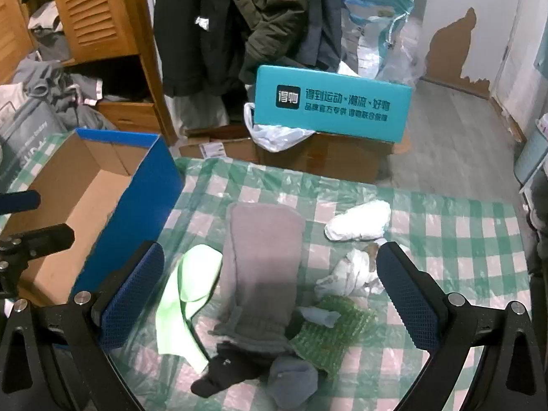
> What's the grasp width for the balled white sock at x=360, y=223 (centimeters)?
4.8 centimeters
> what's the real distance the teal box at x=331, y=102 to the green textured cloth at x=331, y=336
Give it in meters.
0.440 meters
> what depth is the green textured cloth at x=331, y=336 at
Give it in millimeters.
246 millimeters
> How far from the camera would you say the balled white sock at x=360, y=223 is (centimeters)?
32.0 centimeters
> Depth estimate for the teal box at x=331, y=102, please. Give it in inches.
20.5 inches
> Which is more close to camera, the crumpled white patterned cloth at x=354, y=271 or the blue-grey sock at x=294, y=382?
the blue-grey sock
